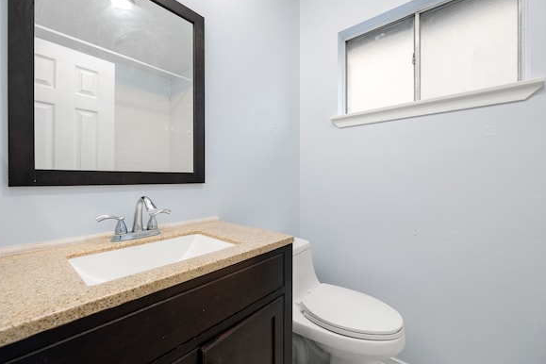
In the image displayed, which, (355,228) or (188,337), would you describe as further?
(355,228)

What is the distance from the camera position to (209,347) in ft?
2.00

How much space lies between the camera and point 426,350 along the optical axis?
1.25 meters

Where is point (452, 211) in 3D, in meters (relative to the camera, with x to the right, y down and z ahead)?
(0.91, 0.15, 1.18)

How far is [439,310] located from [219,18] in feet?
6.32

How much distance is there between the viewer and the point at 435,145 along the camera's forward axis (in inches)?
48.2

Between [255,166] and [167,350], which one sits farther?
[255,166]

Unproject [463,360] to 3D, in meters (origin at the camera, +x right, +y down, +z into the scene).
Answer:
(0.94, 0.88, 1.15)

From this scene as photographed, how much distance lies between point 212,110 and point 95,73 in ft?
1.61

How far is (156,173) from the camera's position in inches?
40.1

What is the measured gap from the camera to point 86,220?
85cm

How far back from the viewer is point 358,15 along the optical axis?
147cm

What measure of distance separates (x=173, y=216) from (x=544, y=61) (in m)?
1.72

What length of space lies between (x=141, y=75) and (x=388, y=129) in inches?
51.0

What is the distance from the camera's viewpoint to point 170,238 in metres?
0.94

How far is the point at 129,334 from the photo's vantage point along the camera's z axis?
48 cm

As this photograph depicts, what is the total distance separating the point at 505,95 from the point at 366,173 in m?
0.71

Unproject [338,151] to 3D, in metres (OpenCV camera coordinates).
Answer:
(0.44, -0.21, 1.58)

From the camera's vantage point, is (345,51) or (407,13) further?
(345,51)

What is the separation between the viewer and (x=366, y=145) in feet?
4.78

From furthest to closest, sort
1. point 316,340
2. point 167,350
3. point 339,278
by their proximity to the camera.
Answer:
point 339,278 > point 316,340 > point 167,350

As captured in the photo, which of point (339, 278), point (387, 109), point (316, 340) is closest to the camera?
point (316, 340)

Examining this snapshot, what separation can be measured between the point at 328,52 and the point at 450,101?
84cm
